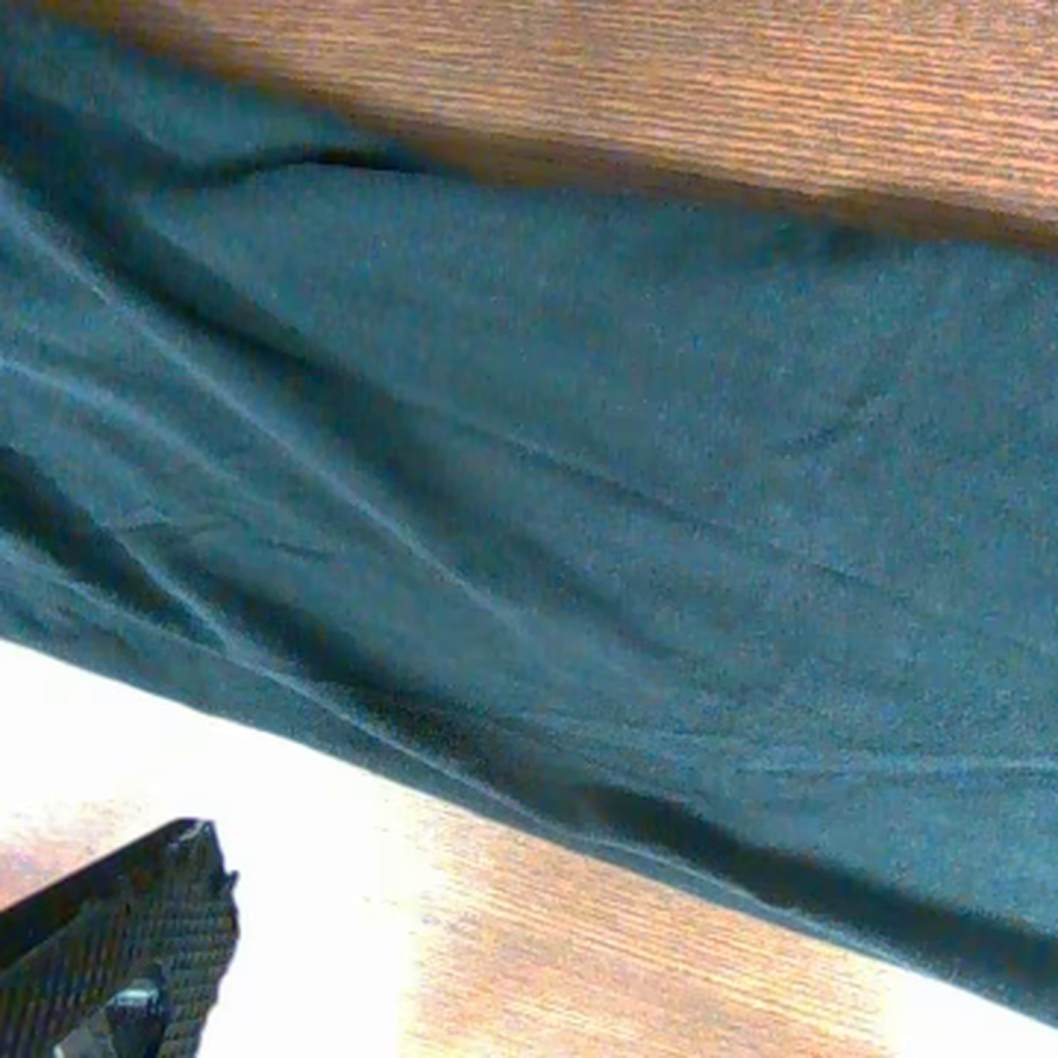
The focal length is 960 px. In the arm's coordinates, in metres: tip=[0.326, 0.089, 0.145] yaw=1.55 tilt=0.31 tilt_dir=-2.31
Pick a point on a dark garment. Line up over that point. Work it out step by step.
Dark garment: pixel (839, 559)
Going straight down, the gripper lands at: (818, 535)
Gap right in the image ≈ 0.005 m
Gap up in the image ≈ -0.006 m
Image right, in the arm's axes = (cos(yaw), sin(yaw)) = (cos(1.55), sin(1.55)) = (0.021, 1.000)
Image up, in the arm's axes = (-sin(yaw), cos(yaw)) = (-1.000, 0.021)
Move = gap right × image right + gap up × image up = 0.005 × (0.021, 1.000) + (-0.006) × (-1.000, 0.021) = (0.006, 0.005) m
Target = tip + move = (0.326, 0.089) + (0.006, 0.005) = (0.332, 0.094) m
Length of the move = √(0.006² + 0.005²) = 0.008 m
Lined up before moving (within 0.02 m)? 0.008 < 0.02, so yes
